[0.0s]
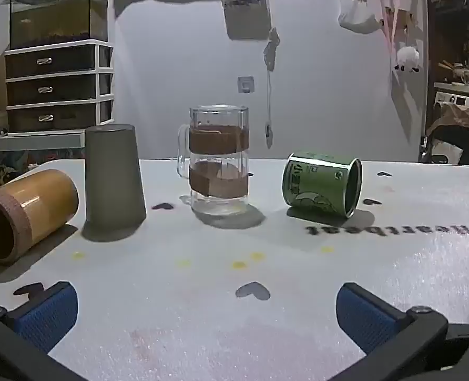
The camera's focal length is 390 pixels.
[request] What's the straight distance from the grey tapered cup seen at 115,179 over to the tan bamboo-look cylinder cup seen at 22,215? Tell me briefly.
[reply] Straight line: 12.5 cm.
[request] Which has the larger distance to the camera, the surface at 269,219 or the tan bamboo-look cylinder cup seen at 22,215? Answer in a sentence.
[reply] It would be the surface at 269,219.
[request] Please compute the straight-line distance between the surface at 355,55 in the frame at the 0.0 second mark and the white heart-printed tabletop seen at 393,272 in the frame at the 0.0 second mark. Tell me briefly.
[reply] Around 109.8 cm, point to point.
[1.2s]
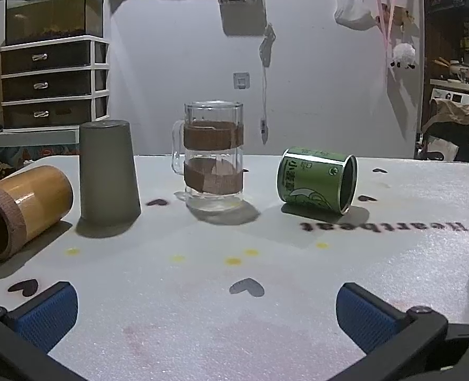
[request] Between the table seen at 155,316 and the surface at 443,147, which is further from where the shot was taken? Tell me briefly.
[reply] the surface at 443,147
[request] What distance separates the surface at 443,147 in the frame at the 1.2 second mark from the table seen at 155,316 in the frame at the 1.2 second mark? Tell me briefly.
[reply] About 135.2 cm, straight-line.
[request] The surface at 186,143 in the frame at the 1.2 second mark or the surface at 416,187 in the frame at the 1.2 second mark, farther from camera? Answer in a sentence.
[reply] That's the surface at 416,187 in the frame at the 1.2 second mark.
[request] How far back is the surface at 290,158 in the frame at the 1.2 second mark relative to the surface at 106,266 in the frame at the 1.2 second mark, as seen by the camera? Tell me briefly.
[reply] 13.3 cm behind.
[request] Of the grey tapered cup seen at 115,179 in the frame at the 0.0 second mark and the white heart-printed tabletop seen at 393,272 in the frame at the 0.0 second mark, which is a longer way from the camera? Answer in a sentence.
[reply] I'd go with the grey tapered cup.
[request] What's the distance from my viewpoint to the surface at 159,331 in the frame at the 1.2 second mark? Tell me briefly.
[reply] 25.9 cm from the camera.
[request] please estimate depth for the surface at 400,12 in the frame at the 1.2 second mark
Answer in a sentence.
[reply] The depth is 119.8 cm.
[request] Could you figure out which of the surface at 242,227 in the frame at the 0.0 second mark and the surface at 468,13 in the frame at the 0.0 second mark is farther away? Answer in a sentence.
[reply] The surface at 468,13 in the frame at the 0.0 second mark, it's more distant.
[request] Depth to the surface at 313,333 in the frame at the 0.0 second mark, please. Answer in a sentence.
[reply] It's 26.3 cm away.
